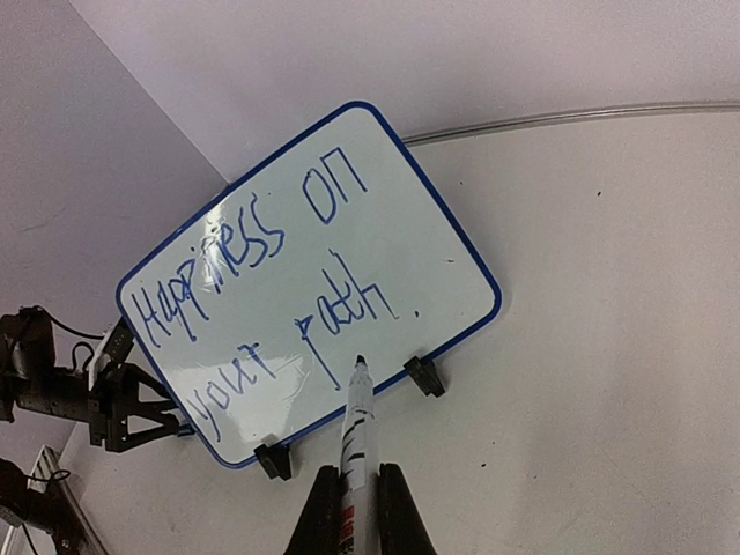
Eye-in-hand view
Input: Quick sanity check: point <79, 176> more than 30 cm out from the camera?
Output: yep
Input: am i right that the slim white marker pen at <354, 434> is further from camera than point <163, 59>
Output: nope
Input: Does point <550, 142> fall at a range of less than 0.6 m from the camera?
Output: yep
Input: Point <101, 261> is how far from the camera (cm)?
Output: roughly 70 cm
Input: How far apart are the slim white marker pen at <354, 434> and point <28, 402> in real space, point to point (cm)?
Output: roughly 44 cm
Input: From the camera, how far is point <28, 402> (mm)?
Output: roughly 322 mm
